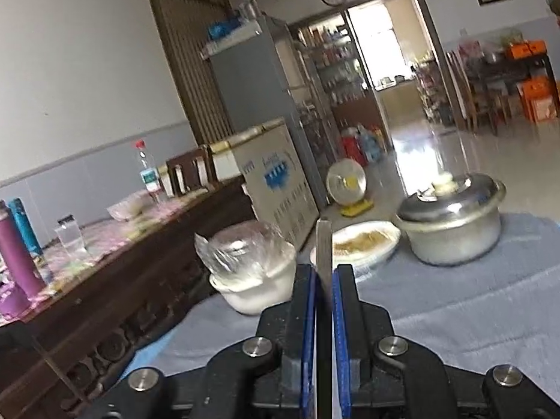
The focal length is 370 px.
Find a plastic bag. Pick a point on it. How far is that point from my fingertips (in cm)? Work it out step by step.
Where the fingertips would meet: pixel (322, 278), depth ≈ 12.9 cm
Plastic bag: pixel (251, 251), depth ≈ 65.8 cm
Ahead = object depth − fingertip depth = 65.8 − 12.9 = 52.9 cm
Right of the fingertips ≈ -12.5 cm
Down from the fingertips ≈ 9.9 cm
Straight-line distance = √(ahead² + right² + down²) = √(52.9² + (-12.5)² + 9.9²) = 55.3 cm
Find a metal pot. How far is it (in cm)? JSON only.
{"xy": [451, 221], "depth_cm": 57.2}
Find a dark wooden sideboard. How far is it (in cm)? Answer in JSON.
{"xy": [140, 292], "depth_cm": 68.4}
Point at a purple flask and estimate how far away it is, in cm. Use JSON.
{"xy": [4, 240], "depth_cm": 51.0}
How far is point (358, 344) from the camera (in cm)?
8.1
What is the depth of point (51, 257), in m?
0.90
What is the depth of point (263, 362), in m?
0.07
